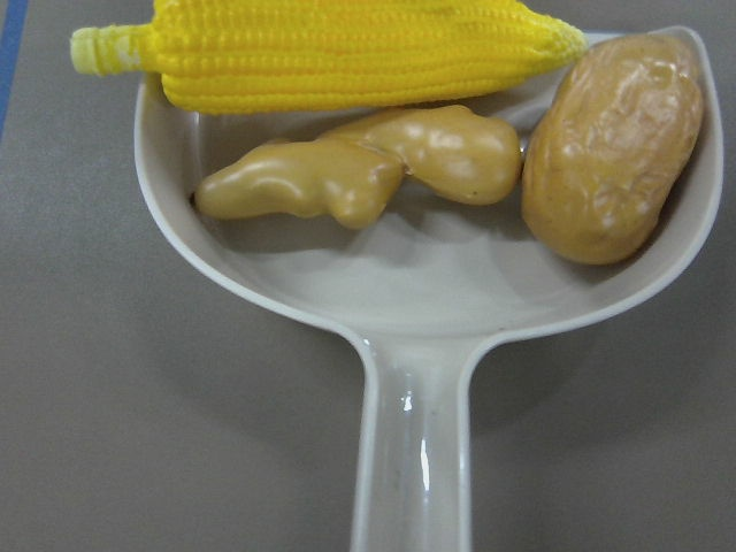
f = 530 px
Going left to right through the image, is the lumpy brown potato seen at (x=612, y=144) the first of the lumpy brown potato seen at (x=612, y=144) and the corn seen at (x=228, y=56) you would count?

no

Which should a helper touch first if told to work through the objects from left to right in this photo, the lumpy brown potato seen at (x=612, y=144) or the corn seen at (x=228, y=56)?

the corn

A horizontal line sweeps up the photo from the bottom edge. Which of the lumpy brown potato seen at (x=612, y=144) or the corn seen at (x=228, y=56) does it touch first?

the lumpy brown potato

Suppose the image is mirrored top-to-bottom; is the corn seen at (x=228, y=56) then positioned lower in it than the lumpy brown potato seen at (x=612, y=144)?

yes

